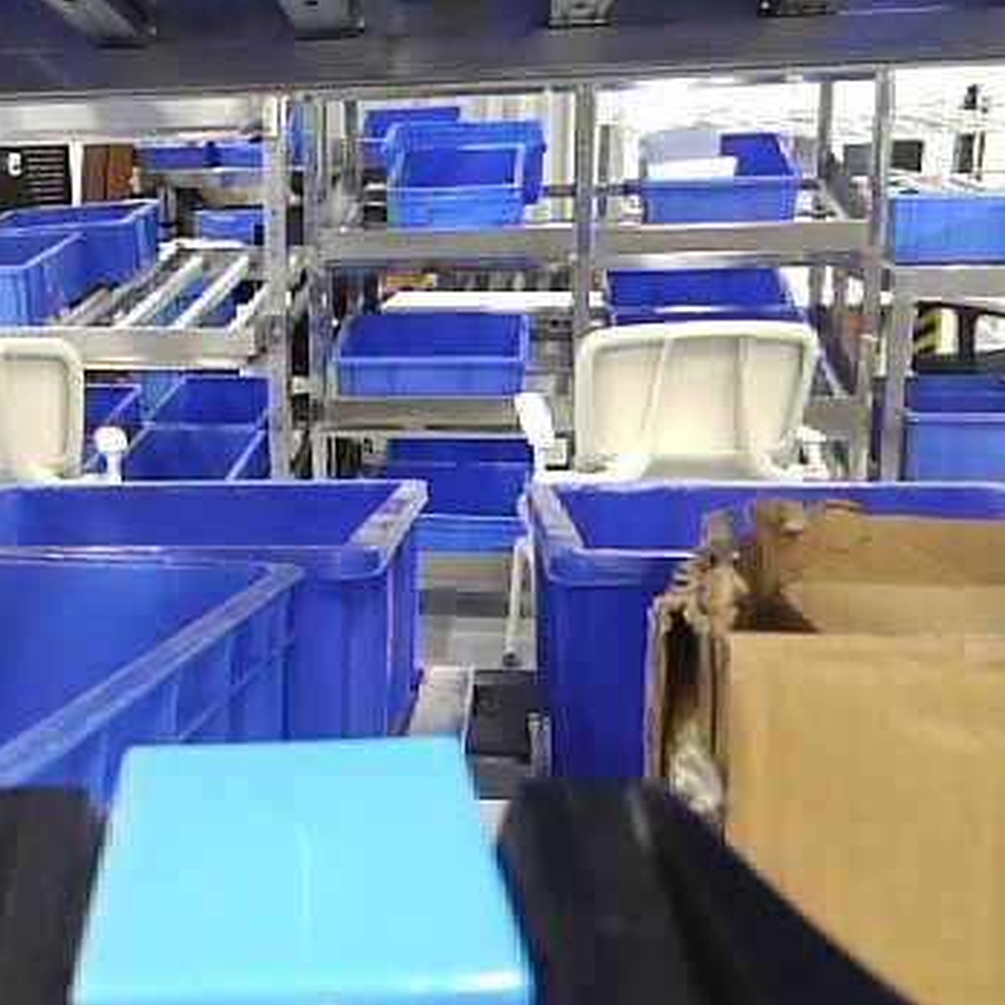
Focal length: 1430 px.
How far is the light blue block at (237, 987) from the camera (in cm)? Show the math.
Actual size ~ 2.8 cm
Edges: (73, 987), (527, 987)
Size in pixels = 527 - 73 = 454 px
Distance from the camera = focal length * actual size / size in pixels = 1430 * 2.8 / 454 = 8.8 cm
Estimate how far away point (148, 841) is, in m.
0.101
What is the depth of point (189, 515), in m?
1.031
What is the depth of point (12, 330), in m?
2.560
